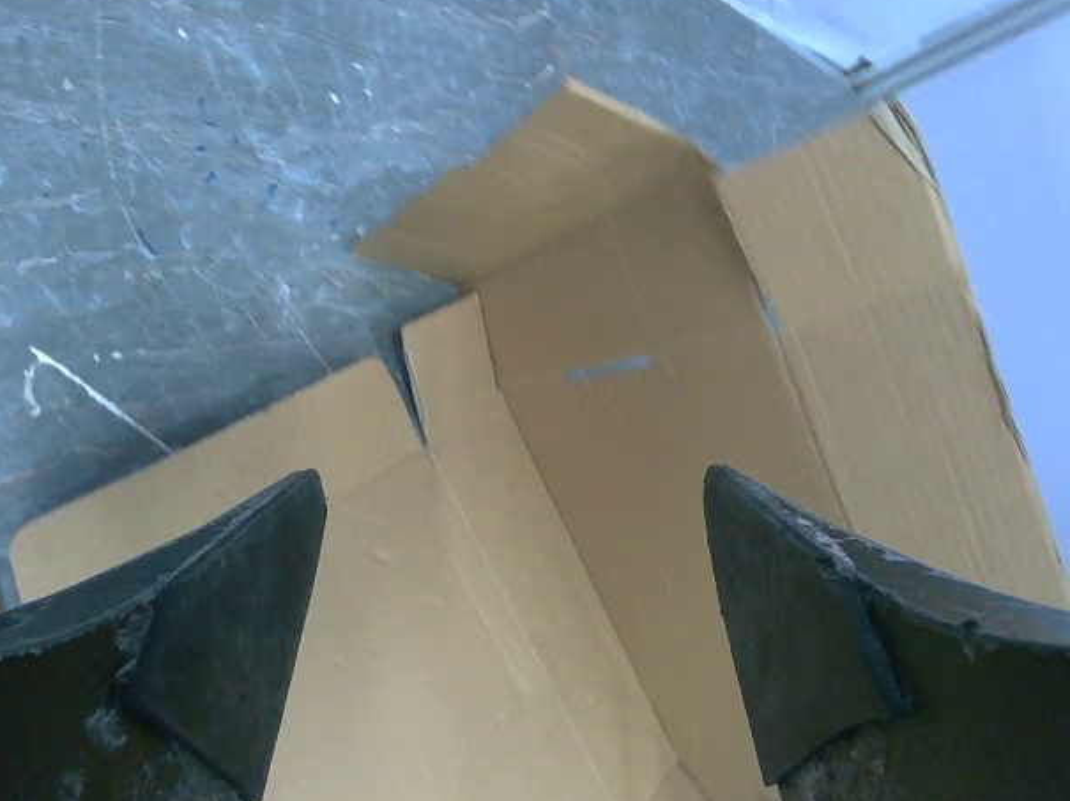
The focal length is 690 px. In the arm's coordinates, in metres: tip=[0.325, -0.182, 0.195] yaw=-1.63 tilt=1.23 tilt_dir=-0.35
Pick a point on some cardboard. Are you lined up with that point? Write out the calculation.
Cardboard: pixel (513, 658)
Spot straight below the gripper: (236, 527)
Offset right in the image ≈ 0.147 m
Offset up in the image ≈ -0.063 m
Image right, in the arm's axes = (cos(yaw), sin(yaw)) = (cos(-1.63), sin(-1.63)) = (-0.059, -0.998)
Image up, in the arm's axes = (-sin(yaw), cos(yaw)) = (0.998, -0.059)
Move = offset right * image right + offset up * image up = 0.147 * (-0.059, -0.998) + (-0.063) * (0.998, -0.059) = (-0.072, -0.143) m
New position = tip + move = (0.325, -0.182) + (-0.072, -0.143) = (0.253, -0.325) m
Length of the move = sqrt((-0.072)^2 + (-0.143)^2) = 0.160 m
Lined up (within 0.02 m)? 0.160 >= 0.02, so no
